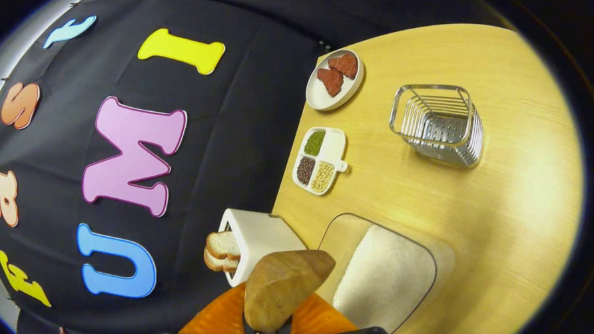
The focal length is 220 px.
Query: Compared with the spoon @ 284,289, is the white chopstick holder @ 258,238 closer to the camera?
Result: no
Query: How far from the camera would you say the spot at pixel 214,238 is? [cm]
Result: The camera is 38.5 cm from the spot at pixel 214,238.
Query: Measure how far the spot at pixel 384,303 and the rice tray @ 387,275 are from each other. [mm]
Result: That's roughly 52 mm.
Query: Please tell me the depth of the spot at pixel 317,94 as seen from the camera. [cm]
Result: That's 54.2 cm.
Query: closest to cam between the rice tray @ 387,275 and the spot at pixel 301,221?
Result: The closer one is the rice tray @ 387,275.
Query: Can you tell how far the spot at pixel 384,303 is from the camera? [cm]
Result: I'd say 23.2 cm.
